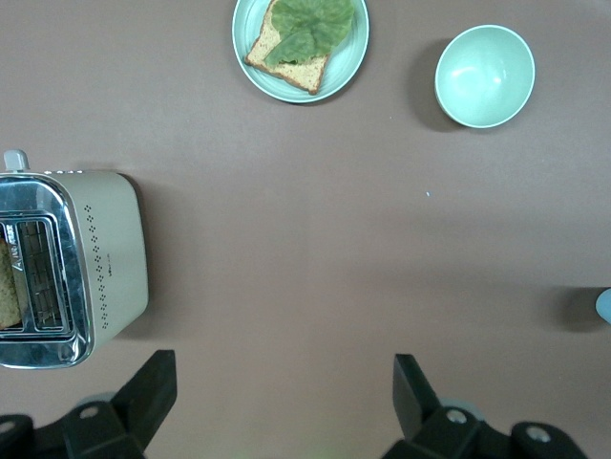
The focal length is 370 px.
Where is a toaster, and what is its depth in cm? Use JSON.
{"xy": [71, 225], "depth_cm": 44.5}
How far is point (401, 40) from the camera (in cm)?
55.0
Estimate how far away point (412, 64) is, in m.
0.555
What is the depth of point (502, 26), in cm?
54.2
